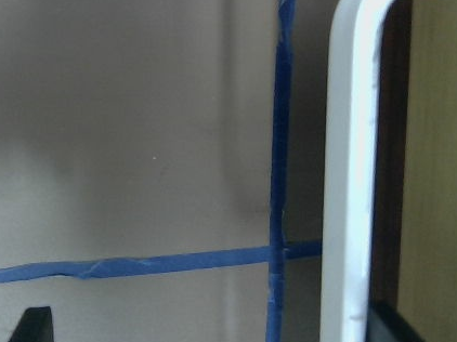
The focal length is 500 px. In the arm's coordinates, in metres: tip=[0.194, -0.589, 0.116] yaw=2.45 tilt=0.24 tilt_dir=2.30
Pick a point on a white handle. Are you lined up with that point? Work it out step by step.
White handle: pixel (351, 198)
Spot straight below the gripper: (133, 209)
Gap right in the picture ≈ 0.045 m
Gap up in the picture ≈ 0.038 m
Picture right, in the arm's axes = (cos(yaw), sin(yaw)) = (cos(2.45), sin(2.45)) = (-0.770, 0.638)
Picture up, in the arm's axes = (-sin(yaw), cos(yaw)) = (-0.638, -0.770)
Move = gap right × picture right + gap up × picture up = 0.045 × (-0.770, 0.638) + 0.038 × (-0.638, -0.770) = (-0.059, -0.001) m
Target = tip + move = (0.194, -0.589) + (-0.059, -0.001) = (0.135, -0.590) m
Distance to move = √((-0.059)² + (-0.001)²) = 0.059 m
Lined up (within 0.02 m)? 0.059 ≥ 0.02, so no
